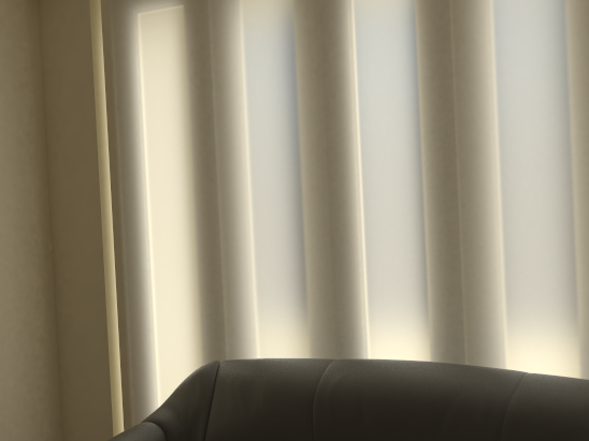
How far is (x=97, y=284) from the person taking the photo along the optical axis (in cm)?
454

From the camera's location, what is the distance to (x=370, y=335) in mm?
3746

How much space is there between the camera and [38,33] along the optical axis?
4.65 m

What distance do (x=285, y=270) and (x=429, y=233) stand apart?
0.67m

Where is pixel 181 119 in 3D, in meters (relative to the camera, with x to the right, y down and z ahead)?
(-0.50, -0.45, 4.19)

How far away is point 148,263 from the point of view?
4.34m

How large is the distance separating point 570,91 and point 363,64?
0.80 metres

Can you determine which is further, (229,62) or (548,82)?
(229,62)

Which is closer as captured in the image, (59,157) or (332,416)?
(332,416)

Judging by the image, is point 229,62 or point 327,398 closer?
point 327,398

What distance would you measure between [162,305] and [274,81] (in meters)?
1.16

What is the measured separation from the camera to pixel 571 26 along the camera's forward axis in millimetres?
3265

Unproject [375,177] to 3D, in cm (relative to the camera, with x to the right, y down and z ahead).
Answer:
(31, -17, 369)

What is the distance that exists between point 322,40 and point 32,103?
1.62 meters

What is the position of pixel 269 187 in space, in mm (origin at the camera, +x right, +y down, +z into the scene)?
(-106, -139, 3959)

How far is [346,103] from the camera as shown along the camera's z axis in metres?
3.74

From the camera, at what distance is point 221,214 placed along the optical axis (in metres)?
4.10

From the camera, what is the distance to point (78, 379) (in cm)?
465

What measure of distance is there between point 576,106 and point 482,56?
1.28 ft

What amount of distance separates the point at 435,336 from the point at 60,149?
2.11m

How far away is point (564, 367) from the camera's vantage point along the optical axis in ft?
11.0

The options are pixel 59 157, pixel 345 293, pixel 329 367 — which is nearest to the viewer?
pixel 329 367

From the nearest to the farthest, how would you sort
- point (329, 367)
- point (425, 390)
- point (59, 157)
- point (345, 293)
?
point (425, 390), point (329, 367), point (345, 293), point (59, 157)
